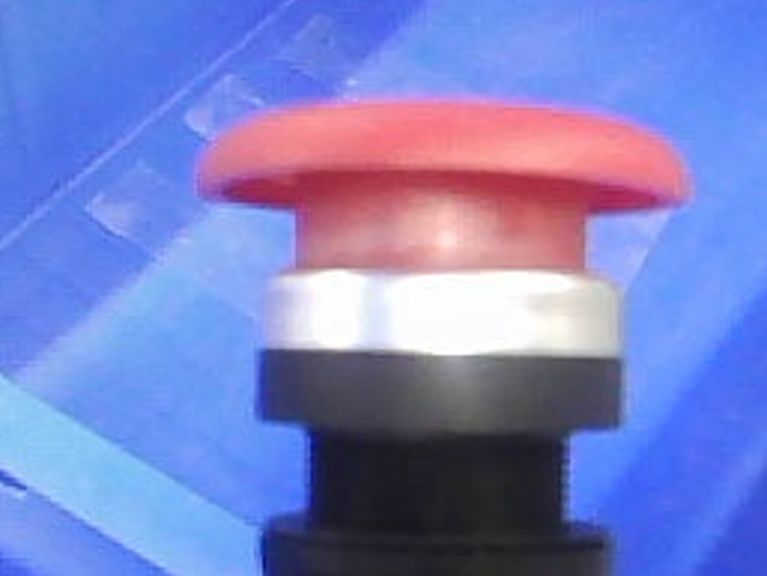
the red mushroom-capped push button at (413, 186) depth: 11 cm.
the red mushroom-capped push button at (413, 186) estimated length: 4 cm.
